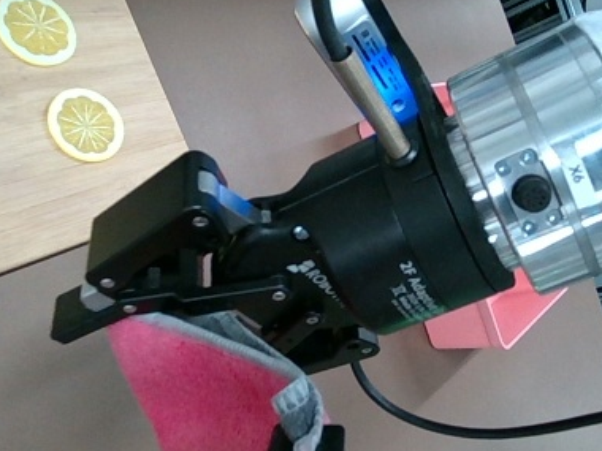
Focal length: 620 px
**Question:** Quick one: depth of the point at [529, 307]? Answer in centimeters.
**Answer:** 81 centimeters

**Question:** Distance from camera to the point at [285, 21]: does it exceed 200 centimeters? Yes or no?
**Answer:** no

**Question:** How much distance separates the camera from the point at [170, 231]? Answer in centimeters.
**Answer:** 22 centimeters

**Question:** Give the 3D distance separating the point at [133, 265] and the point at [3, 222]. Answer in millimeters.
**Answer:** 247 millimeters

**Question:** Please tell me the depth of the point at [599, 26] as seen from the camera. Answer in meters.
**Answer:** 0.22 meters

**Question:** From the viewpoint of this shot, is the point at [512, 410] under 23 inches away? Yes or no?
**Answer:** no

